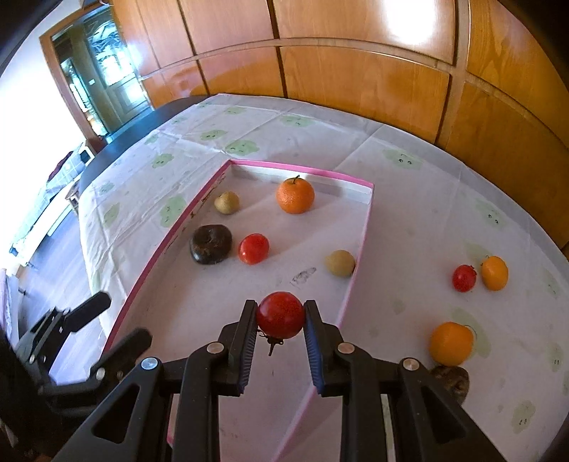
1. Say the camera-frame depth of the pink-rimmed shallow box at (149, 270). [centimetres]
19.6 centimetres
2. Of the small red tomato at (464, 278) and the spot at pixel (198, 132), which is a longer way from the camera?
the spot at pixel (198, 132)
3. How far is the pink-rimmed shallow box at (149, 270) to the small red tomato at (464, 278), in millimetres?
319 millimetres
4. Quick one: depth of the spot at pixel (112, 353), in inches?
3.7 inches
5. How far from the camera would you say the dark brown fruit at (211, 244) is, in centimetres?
19.9 centimetres
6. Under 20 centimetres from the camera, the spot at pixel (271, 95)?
no
